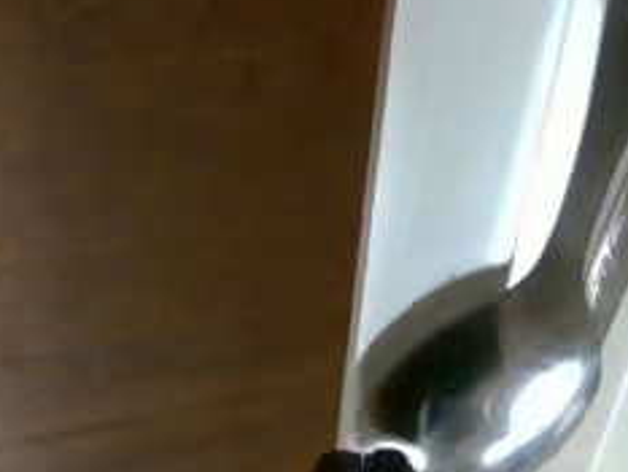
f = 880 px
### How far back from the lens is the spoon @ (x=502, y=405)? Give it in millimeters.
roughly 106 mm

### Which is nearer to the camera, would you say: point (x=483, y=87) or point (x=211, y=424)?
point (x=483, y=87)

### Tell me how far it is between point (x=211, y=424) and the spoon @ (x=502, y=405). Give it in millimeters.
roughly 80 mm

